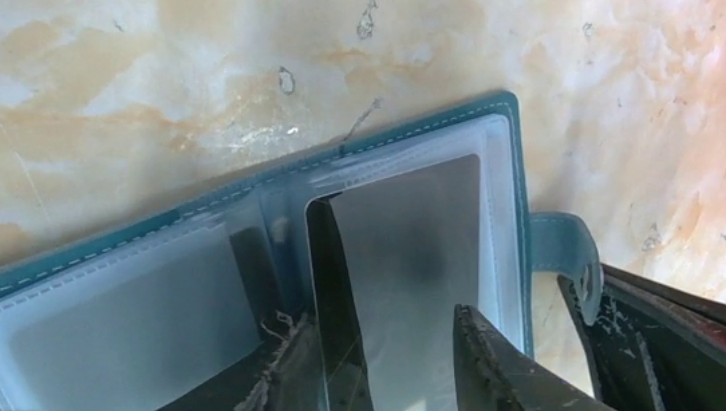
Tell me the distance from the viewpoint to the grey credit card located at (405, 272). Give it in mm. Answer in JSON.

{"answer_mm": 148}

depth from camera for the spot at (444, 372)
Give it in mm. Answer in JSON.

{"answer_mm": 163}

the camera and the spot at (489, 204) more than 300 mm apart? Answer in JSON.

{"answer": false}

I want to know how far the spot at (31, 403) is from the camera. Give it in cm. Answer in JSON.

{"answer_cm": 12.0}

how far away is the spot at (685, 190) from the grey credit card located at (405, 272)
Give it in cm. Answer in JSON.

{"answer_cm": 14.8}

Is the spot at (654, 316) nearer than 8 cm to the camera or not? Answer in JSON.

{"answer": false}

